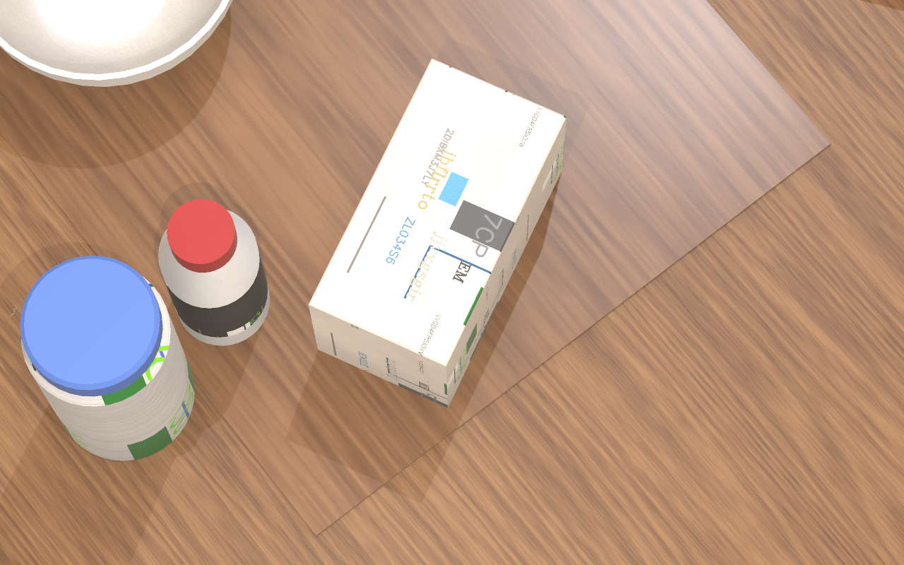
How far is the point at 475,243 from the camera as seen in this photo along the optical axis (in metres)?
1.213

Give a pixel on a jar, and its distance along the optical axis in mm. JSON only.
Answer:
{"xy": [107, 357], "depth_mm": 1145}

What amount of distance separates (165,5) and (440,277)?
0.736 feet

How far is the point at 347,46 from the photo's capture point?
132.4 cm

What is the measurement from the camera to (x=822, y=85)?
51.86 inches

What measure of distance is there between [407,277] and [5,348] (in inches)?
8.23

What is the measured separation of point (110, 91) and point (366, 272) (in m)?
0.191

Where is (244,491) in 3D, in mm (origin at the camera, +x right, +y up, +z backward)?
(-97, -98, -1261)

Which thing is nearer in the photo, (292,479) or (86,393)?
(86,393)

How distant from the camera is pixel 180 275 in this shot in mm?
1201

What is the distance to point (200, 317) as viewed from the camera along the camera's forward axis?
1236 mm

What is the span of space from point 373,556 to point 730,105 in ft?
0.921

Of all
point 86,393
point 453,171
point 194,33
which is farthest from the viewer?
point 194,33

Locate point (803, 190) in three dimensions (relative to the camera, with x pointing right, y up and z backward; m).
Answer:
(0.170, 0.045, -1.302)

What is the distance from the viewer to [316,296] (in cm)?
120.6

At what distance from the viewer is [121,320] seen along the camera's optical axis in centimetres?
114.9

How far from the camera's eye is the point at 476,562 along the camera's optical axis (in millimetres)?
1251

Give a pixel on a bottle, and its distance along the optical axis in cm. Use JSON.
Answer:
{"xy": [214, 273], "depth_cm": 119.6}
